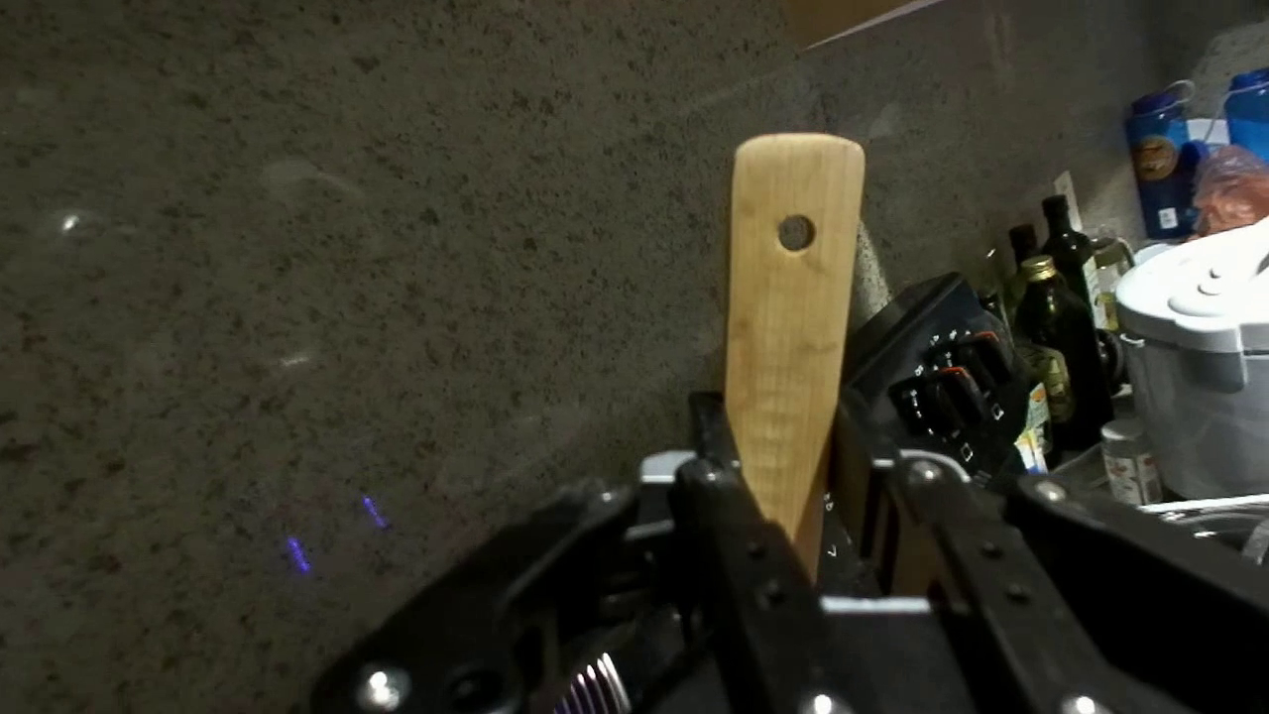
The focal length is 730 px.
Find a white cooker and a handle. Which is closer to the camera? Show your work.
White cooker: pixel (1204, 397), depth: about 66.0 cm
Handle: pixel (788, 327), depth: about 15.0 cm
Comparison: 15.0 < 66.0
Answer: handle
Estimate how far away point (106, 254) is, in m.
0.340
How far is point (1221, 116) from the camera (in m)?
1.362
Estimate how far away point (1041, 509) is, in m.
0.116
